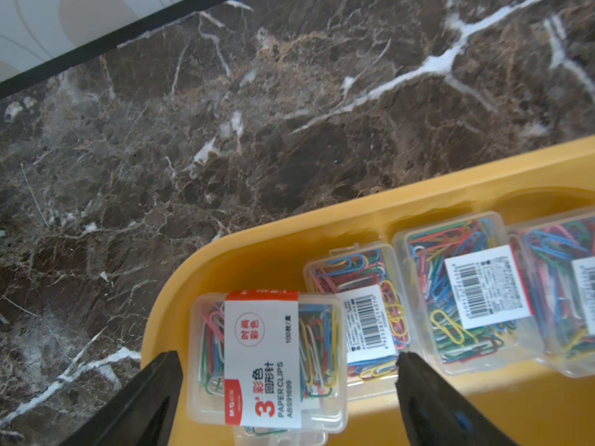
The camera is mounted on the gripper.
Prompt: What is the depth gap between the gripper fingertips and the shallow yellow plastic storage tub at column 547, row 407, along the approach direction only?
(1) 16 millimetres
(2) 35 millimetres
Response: 1

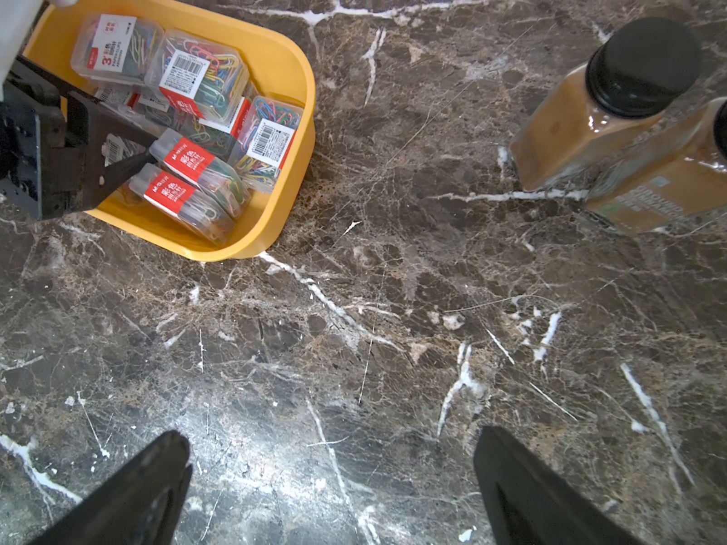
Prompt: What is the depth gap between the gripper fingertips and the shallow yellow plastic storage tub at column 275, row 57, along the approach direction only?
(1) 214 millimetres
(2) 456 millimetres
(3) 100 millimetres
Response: 1

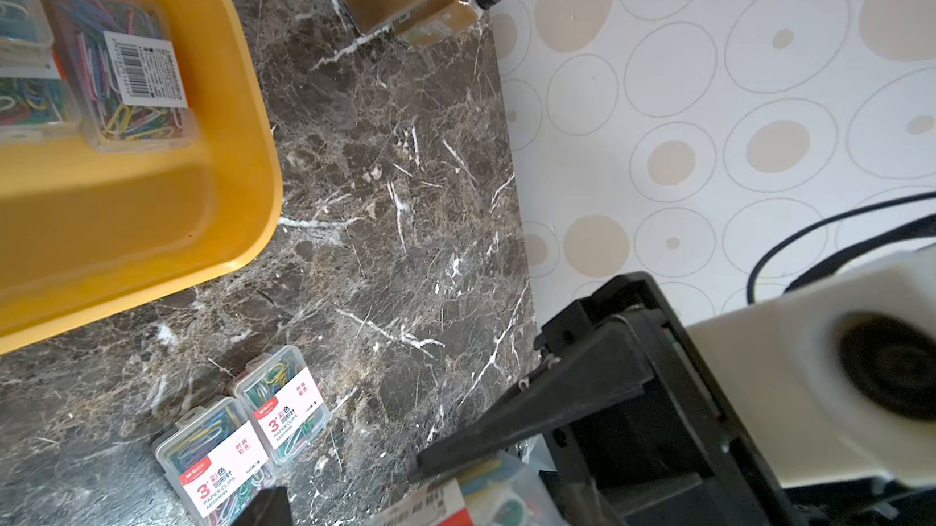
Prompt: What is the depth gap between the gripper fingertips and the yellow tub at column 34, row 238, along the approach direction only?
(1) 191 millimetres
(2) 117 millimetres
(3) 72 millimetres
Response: 2

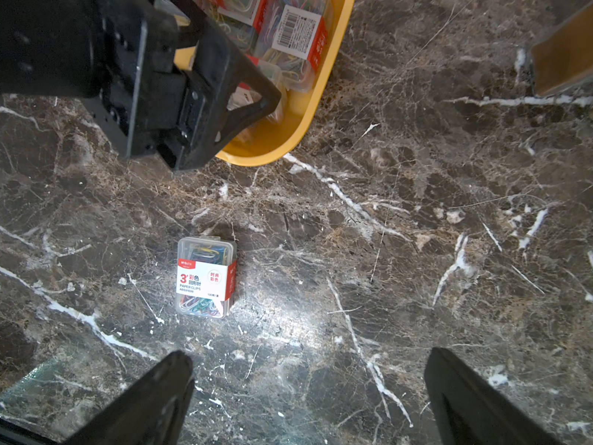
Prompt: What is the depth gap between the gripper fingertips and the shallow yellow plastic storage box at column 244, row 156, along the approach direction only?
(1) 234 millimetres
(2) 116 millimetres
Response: 2

